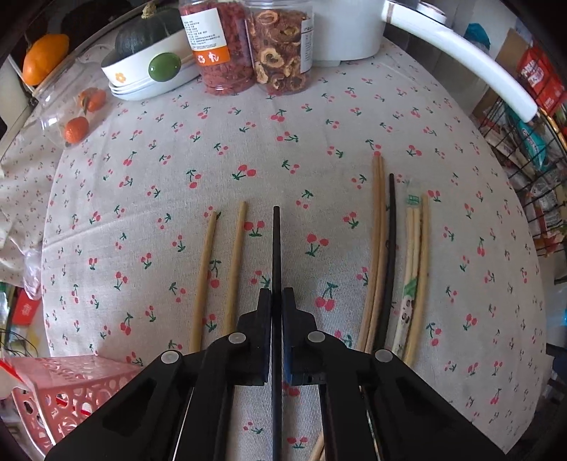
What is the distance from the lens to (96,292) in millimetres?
137

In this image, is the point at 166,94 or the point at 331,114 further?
the point at 166,94

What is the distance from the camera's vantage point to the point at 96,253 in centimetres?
14.6

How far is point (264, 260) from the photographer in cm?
13.9

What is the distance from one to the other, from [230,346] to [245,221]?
9.1 centimetres

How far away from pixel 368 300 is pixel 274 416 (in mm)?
96

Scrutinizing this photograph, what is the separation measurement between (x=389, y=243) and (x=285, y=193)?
0.082 metres

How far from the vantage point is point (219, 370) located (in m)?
0.063

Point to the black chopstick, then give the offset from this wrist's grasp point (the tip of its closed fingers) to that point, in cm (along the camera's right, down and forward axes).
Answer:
[275, 248], offset (-0.1, -2.9, 0.6)

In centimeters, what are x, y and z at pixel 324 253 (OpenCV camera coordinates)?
(3.1, 0.9, 13.8)

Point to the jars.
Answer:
[248, 46]

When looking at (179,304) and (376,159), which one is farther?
(376,159)

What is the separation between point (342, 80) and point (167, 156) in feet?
0.663

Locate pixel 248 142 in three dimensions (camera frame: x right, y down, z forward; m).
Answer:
(-0.024, -0.080, 0.166)

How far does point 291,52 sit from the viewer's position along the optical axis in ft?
0.443

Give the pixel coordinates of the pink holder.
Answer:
(60, 387)

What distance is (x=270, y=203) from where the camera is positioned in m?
0.150

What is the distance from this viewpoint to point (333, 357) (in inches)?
2.65

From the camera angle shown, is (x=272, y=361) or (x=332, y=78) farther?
(x=332, y=78)

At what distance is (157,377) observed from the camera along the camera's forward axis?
5.4 cm

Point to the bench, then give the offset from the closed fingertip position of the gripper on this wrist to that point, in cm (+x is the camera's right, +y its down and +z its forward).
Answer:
[248, 149], offset (-2.3, -10.7, 3.4)
